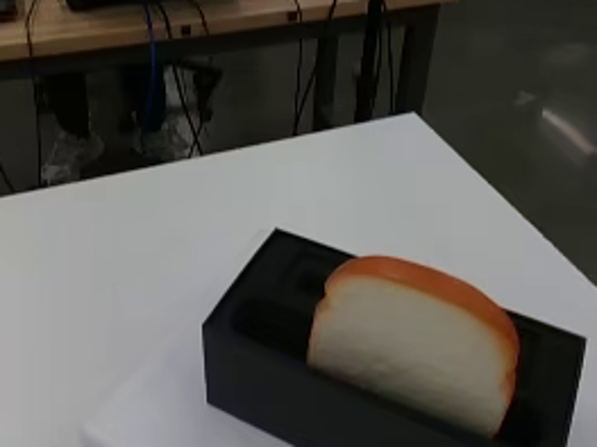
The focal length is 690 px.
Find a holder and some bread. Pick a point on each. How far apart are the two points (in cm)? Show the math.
Holder: at (257, 352), depth ~ 38.7 cm
Bread: at (414, 339), depth ~ 34.9 cm
Offset across the image ~ 7.9 cm
Depth offset = 38.7 - 34.9 = 3.8 cm
Straight-line distance = sqrt(offset across the image**2 + depth offset**2) = sqrt(7.9**2 + 3.8**2) = 8.8 cm
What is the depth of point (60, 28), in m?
1.315
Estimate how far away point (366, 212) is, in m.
0.756
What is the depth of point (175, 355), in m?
0.471
